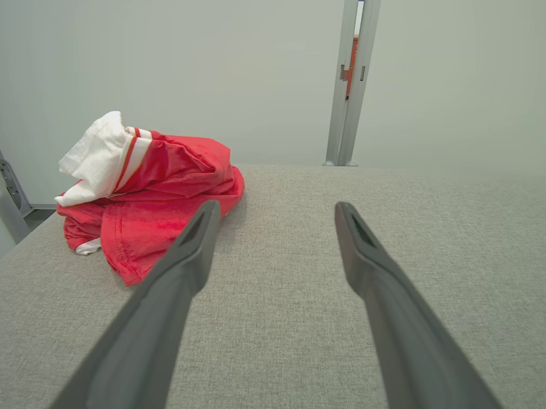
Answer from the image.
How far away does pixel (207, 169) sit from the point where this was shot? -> It's roughly 241 millimeters from the lens.
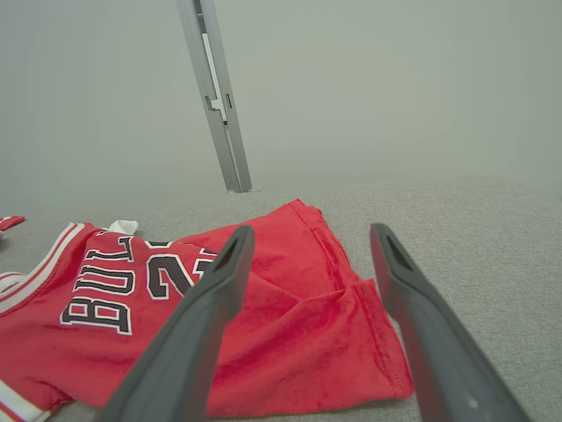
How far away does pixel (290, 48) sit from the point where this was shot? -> It's roughly 668 millimeters from the lens.
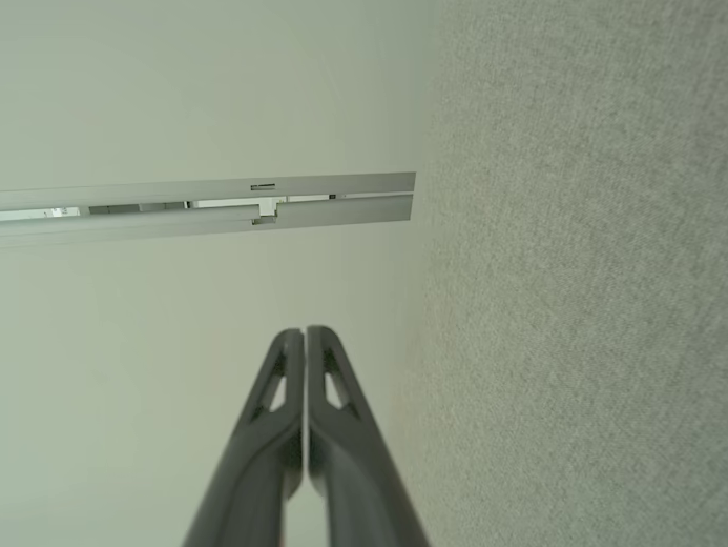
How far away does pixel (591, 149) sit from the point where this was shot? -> It's roughly 206 millimeters from the lens.
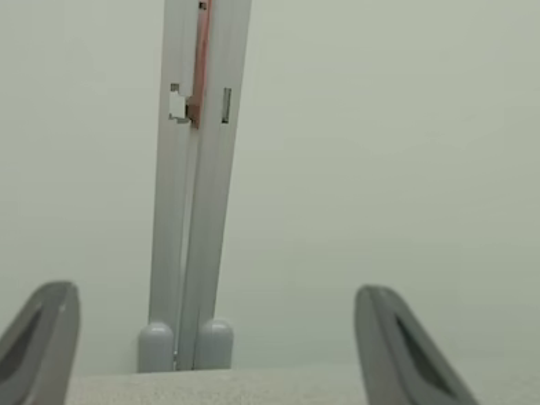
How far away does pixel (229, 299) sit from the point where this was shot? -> It's roughly 746 millimeters from the lens.
